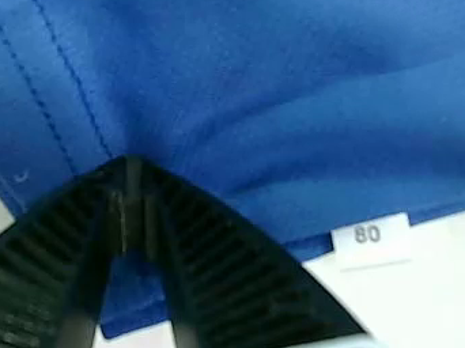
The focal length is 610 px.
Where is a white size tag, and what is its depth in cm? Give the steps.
Position in the image: (378, 241)
Endpoints: (336, 251), (409, 235)
Span in the image = √((409 − 336)² + (251 − 235)²) = 75 px
Real span ≈ 1.6 cm
Depth = focal length × real span ÷ span in the image = 610 × 1.6 ÷ 75 = 13.0 cm
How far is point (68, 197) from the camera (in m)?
0.112
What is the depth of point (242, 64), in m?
0.121
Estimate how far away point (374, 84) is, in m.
0.124
